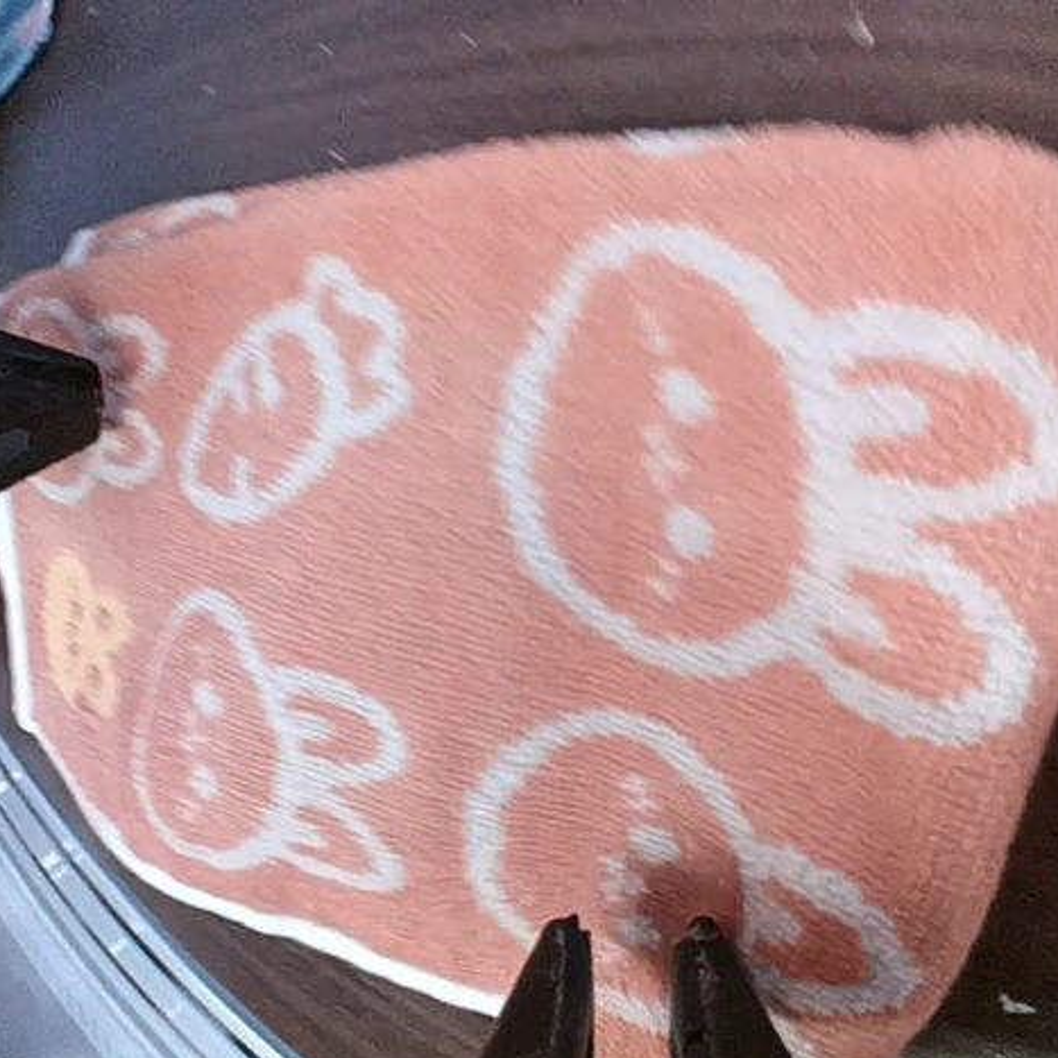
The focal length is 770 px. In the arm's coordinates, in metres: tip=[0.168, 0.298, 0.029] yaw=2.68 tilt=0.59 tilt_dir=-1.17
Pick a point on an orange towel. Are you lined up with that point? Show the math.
Orange towel: at (590, 526)
Spot straight below the gripper: (648, 932)
Error right in the image ≈ -0.007 m
Error up in the image ≈ 0.055 m
Image right, in the arm's axes = (cos(yaw), sin(yaw)) = (cos(2.68), sin(2.68)) = (-0.895, 0.445)
Image up, in the arm's axes = (-sin(yaw), cos(yaw)) = (-0.445, -0.895)
Move = error right · image right + error up · image up = -0.007 · (-0.895, 0.445) + 0.055 · (-0.445, -0.895) = (-0.018, -0.052) m
Goal = tip + move = (0.168, 0.298) + (-0.018, -0.052) = (0.150, 0.246) m
Length of the move = √((-0.018)² + (-0.052)²) = 0.055 m
Lined up (within 0.02 m)? 0.055 ≥ 0.02, so no
